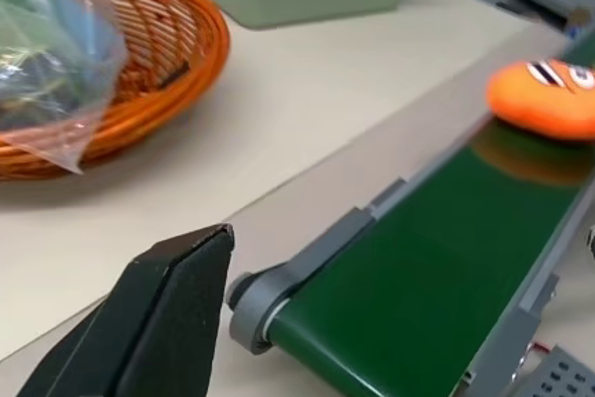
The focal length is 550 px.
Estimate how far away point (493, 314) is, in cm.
25.2
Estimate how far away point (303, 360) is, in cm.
22.0
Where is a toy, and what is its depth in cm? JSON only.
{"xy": [554, 98], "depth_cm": 36.0}
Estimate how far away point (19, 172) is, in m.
0.303
